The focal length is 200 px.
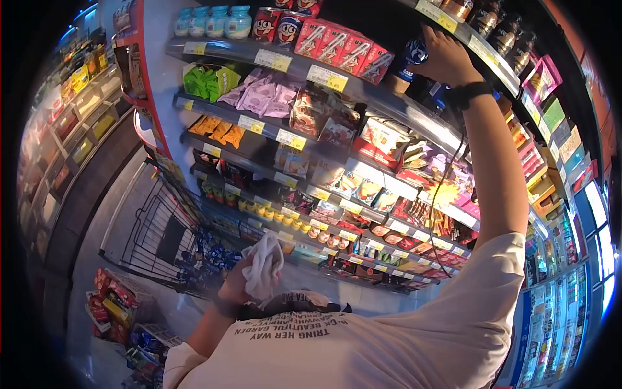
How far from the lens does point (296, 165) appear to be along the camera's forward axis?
0.670 meters

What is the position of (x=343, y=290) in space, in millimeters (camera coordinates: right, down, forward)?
(180, 737, 1479)

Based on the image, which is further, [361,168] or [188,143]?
[188,143]

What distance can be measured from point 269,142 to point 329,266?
959mm

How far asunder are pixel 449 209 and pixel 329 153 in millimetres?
462

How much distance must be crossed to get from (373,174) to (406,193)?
16.9cm

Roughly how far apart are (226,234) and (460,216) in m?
1.205

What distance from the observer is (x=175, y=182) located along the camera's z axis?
30.49 inches

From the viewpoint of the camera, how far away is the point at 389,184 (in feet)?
2.223

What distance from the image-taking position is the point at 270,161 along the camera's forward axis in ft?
2.611

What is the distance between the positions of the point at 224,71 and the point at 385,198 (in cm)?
69.7

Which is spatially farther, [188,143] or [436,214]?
[436,214]

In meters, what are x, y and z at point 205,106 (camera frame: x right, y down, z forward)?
(-0.387, -0.310, 0.532)

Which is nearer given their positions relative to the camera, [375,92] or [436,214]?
[375,92]

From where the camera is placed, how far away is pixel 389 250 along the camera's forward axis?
3.193ft

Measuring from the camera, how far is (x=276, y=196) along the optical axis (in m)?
0.850

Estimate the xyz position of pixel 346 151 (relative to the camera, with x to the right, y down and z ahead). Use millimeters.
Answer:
(73, -138, 562)

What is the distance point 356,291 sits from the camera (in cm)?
154.5

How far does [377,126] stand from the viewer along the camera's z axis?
532 mm

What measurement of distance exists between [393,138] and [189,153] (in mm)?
844

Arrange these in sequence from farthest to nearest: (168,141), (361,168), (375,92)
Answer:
(168,141)
(361,168)
(375,92)

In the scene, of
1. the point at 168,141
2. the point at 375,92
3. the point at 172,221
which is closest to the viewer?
the point at 375,92

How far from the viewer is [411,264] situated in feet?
3.734
